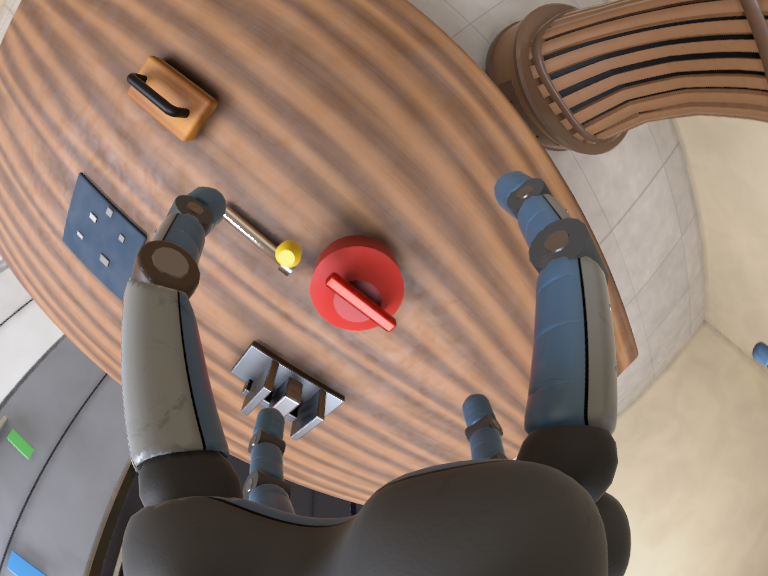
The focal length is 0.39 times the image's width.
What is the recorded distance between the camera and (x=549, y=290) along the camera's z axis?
2.77 inches

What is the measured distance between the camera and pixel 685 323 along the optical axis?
5.712 feet

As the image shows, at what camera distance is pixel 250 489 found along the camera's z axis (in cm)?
12.5

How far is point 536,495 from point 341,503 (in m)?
2.76

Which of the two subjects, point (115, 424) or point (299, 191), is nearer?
point (299, 191)

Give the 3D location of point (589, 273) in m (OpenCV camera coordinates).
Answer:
(0.054, -0.004, 0.065)

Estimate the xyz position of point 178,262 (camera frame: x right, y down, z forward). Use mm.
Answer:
(-61, -8, 74)

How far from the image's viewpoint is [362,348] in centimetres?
43.5

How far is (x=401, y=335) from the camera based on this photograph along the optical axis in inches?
16.97

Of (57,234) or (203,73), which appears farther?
(57,234)

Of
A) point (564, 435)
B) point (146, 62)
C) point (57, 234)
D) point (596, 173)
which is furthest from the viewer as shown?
point (596, 173)

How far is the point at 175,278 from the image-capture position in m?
0.07

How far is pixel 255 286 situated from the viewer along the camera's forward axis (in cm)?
37.5

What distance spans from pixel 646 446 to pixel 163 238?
3370mm

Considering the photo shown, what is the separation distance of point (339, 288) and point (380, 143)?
172mm

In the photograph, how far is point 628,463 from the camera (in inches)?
69.48

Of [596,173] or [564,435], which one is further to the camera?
[596,173]

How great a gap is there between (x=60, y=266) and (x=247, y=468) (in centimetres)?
200.2

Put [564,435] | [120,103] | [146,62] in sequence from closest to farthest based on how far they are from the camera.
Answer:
[564,435], [146,62], [120,103]

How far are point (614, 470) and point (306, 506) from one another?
252.0 cm

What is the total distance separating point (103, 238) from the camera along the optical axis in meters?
0.30

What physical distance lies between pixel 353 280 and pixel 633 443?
3.24 meters

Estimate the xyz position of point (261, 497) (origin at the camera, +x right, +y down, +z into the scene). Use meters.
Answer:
(-0.062, 0.105, 0.115)
